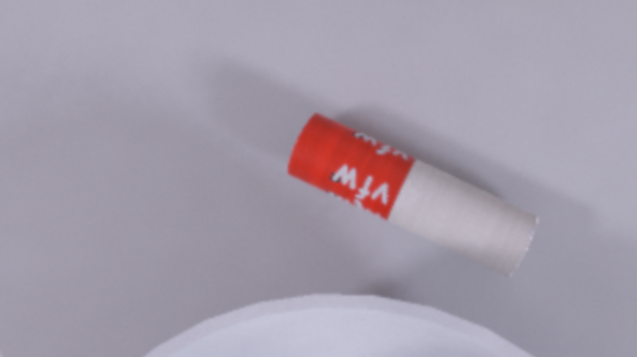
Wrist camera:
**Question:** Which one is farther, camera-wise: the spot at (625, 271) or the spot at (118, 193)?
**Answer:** the spot at (118, 193)

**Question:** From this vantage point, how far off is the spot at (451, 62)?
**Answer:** 6.8 in

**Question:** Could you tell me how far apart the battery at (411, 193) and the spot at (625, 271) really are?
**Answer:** 2.6 in

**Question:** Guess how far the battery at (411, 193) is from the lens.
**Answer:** 6.2 in

